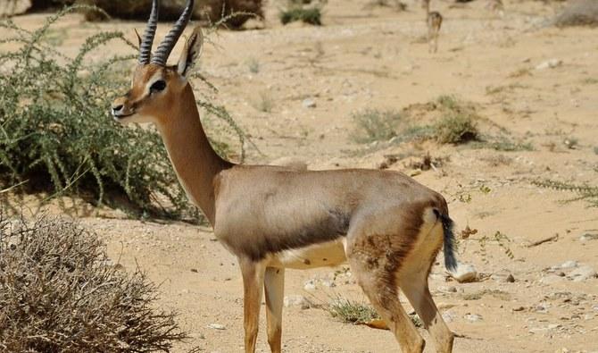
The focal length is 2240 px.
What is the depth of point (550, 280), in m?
18.69
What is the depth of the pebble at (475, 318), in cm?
1689.1
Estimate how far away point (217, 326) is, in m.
15.80
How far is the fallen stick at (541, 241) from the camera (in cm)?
2092.2
